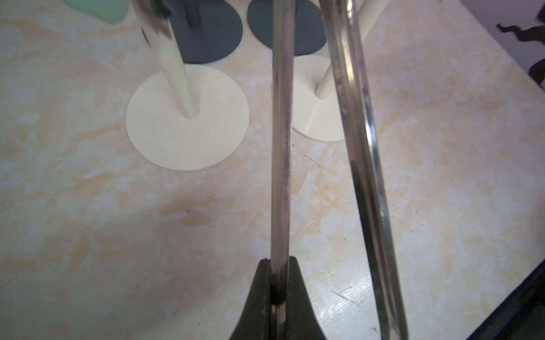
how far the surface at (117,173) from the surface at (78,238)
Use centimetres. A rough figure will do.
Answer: My estimate is 6 cm.
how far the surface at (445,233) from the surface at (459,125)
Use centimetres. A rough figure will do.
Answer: My estimate is 18 cm.
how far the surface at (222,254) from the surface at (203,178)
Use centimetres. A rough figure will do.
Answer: My estimate is 8 cm.
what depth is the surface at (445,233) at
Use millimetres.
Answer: Depth: 239 mm.
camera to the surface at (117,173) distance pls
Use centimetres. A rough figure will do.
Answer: I'd estimate 20 cm.
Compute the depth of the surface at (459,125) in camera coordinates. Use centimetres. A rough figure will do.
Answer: The camera is 31 cm from the surface at (459,125).
